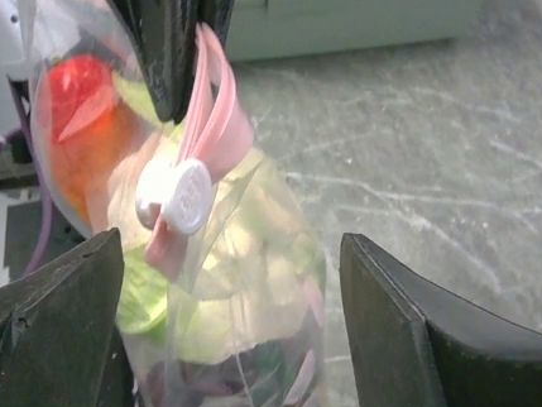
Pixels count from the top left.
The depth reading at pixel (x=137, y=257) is 22 centimetres.
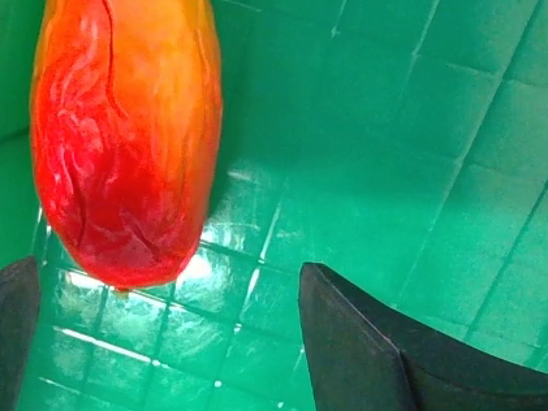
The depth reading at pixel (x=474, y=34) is 18 centimetres.
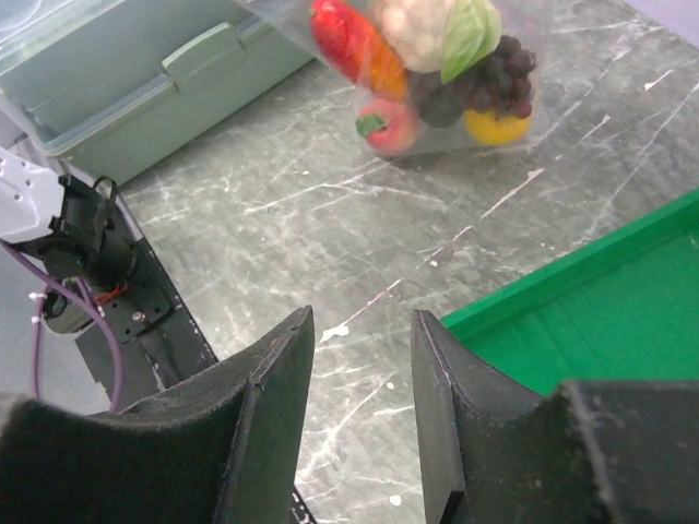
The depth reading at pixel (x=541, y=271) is 44 centimetres.
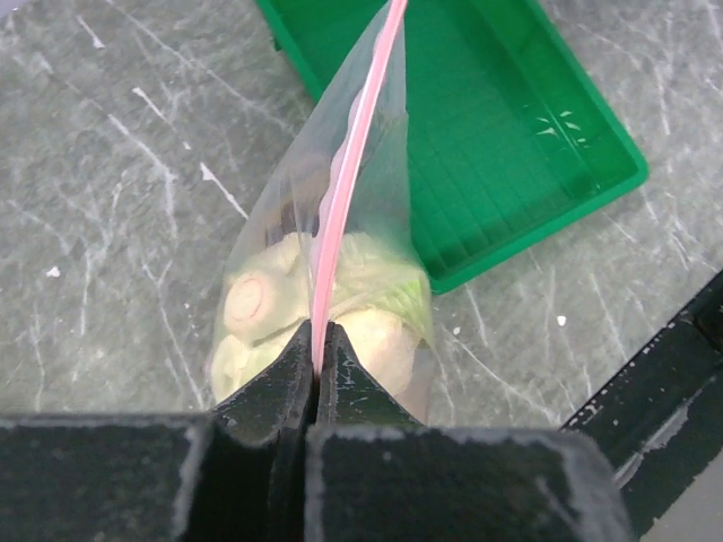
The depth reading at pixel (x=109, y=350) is 45 centimetres.
